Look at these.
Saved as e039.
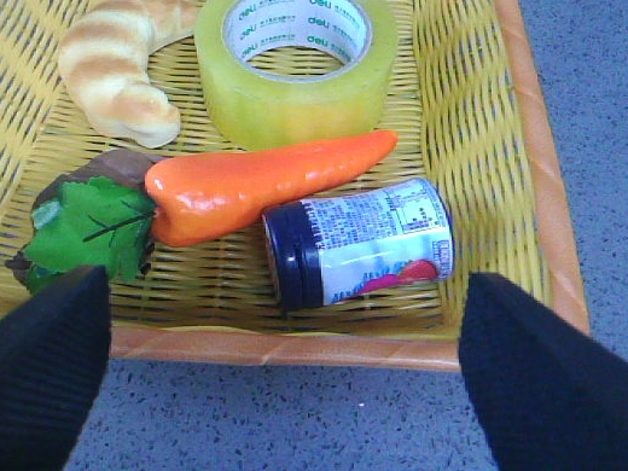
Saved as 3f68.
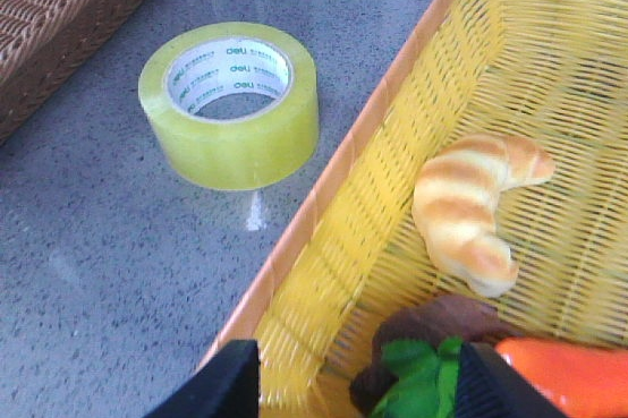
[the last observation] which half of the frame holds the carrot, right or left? right
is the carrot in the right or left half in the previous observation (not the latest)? left
